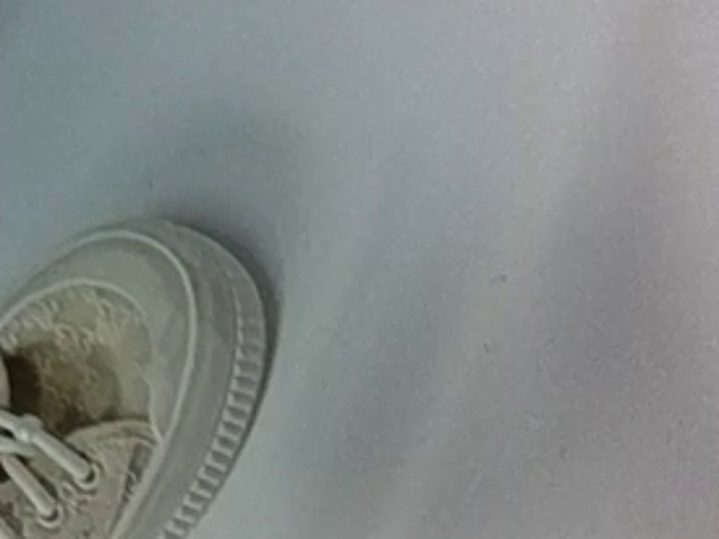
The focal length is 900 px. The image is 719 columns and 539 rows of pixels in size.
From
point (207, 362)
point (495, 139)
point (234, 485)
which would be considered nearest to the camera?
point (207, 362)

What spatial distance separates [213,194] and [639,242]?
15.9 centimetres

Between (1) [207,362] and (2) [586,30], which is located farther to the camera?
(2) [586,30]

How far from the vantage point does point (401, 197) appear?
326 millimetres

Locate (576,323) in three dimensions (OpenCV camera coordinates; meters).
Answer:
(0.073, 0.018, 0.297)

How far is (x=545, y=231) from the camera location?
12.19 inches

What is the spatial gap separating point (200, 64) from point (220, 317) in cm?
13.5

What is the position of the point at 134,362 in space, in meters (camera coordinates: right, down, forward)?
(-0.069, 0.029, 0.271)

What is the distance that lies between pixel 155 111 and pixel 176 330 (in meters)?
0.128

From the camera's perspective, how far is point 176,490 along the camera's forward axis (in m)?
0.271

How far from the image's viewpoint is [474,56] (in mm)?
339

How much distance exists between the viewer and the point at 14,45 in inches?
15.46

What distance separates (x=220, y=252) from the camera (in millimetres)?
296

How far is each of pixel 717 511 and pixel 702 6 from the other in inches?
7.27

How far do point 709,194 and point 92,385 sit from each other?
21.9 cm

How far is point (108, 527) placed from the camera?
0.255 meters

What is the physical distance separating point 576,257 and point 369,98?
10.1 cm

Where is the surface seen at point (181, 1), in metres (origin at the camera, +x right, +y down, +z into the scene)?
(-0.076, -0.118, 0.380)

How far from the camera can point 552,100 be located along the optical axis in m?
0.326

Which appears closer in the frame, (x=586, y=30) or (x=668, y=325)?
(x=668, y=325)

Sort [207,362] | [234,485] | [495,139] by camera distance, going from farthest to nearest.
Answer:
[495,139] > [234,485] > [207,362]

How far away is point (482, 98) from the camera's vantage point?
0.333 meters
